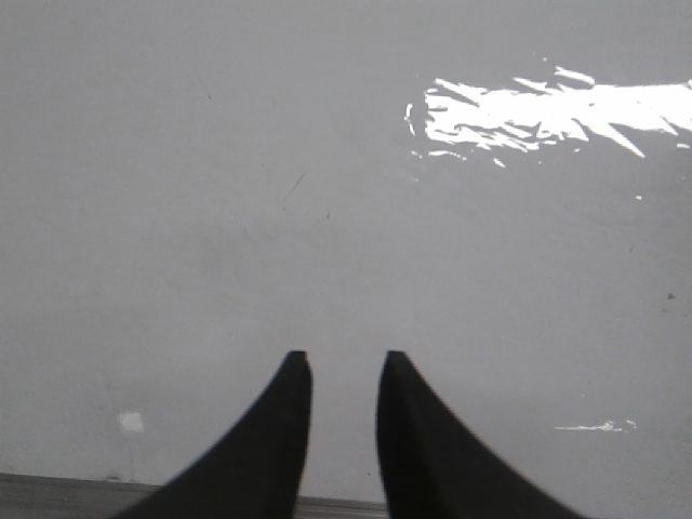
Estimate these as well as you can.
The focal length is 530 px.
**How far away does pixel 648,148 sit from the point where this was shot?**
9 inches.

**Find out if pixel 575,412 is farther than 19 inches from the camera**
No.

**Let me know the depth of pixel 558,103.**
9 inches.

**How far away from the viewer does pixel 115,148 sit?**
10 inches.

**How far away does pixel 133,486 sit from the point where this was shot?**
8 inches.

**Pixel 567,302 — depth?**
8 inches.

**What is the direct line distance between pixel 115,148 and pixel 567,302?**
8 inches.

